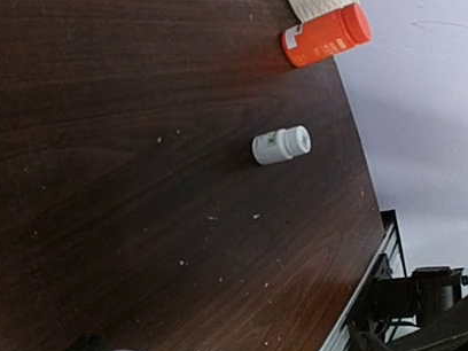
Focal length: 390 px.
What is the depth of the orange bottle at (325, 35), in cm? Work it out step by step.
Actual size ≈ 4.8 cm
Edges: (319, 17), (333, 54)
Size in the image = sqrt((333 - 319)^2 + (54 - 17)^2) = 40 px
Depth = focal length * actual size / size in the image = 390 * 4.8 / 40 = 46.8 cm
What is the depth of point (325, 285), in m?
0.43
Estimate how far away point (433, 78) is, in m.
0.60
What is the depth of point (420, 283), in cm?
46.1
